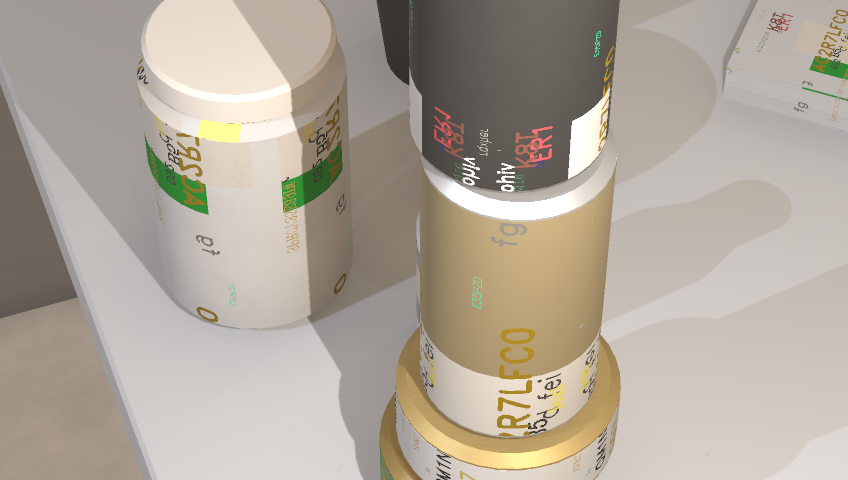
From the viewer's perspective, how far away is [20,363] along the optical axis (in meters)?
2.035

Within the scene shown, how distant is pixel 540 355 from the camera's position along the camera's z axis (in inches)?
28.84

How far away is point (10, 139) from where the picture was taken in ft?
6.295

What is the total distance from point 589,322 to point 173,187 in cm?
19.7

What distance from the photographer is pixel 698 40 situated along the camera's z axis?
1.026m

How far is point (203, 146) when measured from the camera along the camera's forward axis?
2.675ft

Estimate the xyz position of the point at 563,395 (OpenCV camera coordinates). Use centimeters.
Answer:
(5.0, 5.6, 75.6)

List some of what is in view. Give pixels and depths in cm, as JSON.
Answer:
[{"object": "can", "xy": [513, 298], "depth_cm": 70.9}]

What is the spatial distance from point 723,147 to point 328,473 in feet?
0.848

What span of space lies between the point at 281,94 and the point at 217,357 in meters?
0.138

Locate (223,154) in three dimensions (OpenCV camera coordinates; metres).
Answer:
(-0.078, -0.033, 0.816)

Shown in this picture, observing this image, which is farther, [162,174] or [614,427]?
[162,174]

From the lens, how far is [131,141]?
3.207 ft

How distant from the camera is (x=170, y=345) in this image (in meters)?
0.892

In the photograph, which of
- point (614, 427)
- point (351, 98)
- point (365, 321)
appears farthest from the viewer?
point (351, 98)

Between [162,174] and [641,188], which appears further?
[641,188]

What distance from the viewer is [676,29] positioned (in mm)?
1032

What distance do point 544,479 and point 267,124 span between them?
17.3 centimetres
